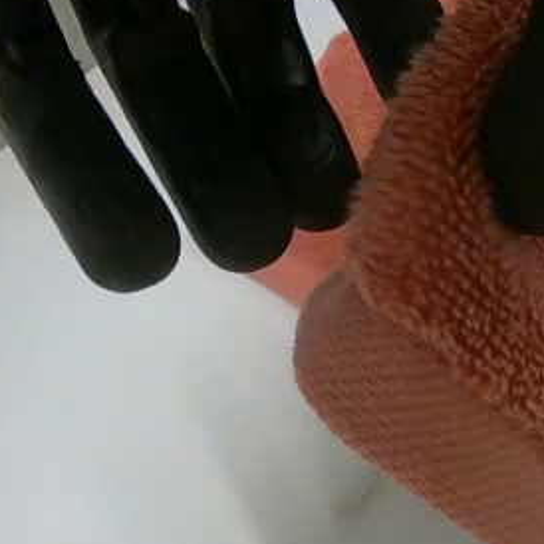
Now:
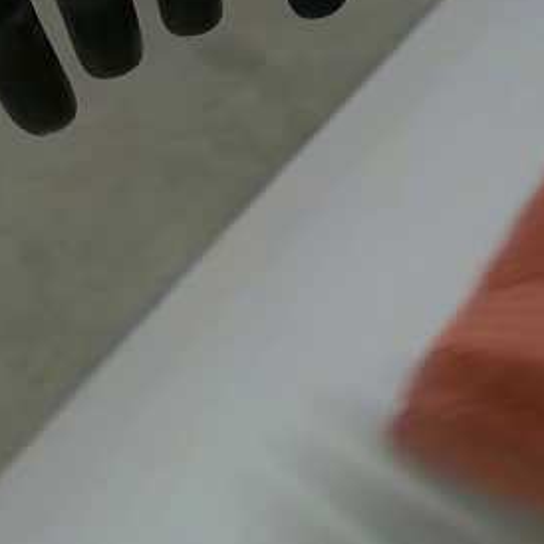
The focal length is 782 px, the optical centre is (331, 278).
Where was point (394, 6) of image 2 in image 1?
out of view
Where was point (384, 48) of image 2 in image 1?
out of view
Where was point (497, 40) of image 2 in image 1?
out of view
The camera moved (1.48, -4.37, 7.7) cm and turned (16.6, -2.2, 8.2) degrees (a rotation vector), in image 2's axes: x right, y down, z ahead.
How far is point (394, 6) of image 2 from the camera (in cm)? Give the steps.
Same point in image 1: out of view, so can't triangulate
Estimated depth ≈ 73.8 cm
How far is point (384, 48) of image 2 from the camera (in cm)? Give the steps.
Same point in image 1: out of view, so can't triangulate
Estimated depth ≈ 73.6 cm
